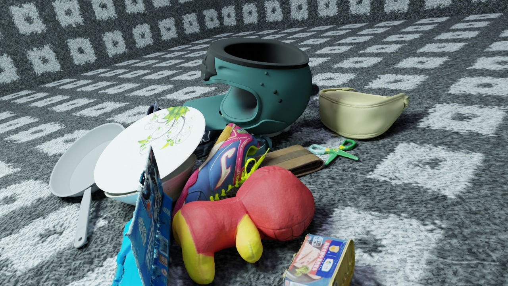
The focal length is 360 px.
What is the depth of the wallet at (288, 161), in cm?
73.4
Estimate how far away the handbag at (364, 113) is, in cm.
88.6
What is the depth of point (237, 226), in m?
0.484
